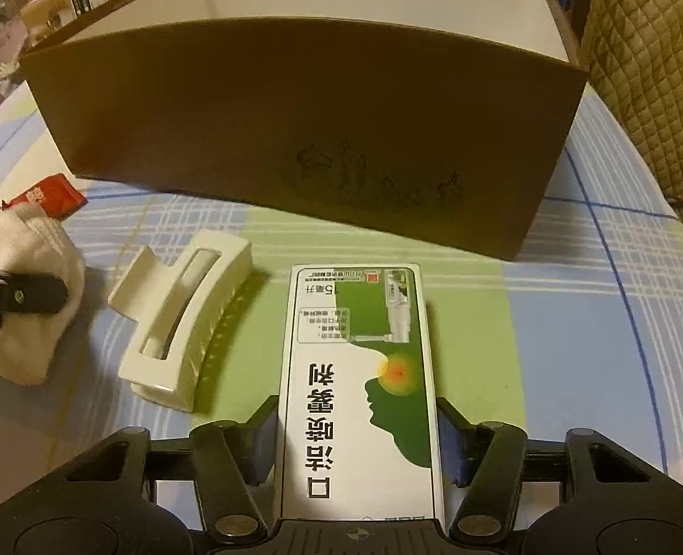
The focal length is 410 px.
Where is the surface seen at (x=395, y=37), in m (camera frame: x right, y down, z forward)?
(0.019, -0.091, 0.137)

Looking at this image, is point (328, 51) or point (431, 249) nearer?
point (328, 51)

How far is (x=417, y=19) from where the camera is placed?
1.077ft

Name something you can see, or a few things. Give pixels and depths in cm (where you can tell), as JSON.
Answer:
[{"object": "brown cardboard box", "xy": [303, 129], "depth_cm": 18.8}, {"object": "red packet", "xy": [49, 196], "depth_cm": 25.0}, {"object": "pouch", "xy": [29, 347], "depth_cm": 15.6}, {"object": "quilted chair", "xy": [668, 35]}, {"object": "green-and-white carton", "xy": [359, 378], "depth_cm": 12.7}]

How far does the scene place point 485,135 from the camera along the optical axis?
158mm

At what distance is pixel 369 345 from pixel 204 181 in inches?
6.48

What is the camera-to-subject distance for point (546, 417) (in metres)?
0.158

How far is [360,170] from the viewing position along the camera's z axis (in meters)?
0.198

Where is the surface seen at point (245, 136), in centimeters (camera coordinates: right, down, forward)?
(-5.0, -7.3, 20.3)

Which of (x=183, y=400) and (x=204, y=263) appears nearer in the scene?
(x=183, y=400)

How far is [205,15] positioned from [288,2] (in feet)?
0.320

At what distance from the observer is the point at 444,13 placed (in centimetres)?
31.5

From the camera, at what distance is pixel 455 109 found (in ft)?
0.505

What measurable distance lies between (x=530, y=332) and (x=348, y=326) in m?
0.100

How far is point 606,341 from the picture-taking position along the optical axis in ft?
0.586

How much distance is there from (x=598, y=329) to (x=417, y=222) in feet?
0.364

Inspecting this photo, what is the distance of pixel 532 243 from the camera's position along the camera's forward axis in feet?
0.720

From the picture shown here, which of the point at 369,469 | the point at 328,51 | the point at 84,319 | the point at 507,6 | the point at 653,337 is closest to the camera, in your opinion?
the point at 369,469
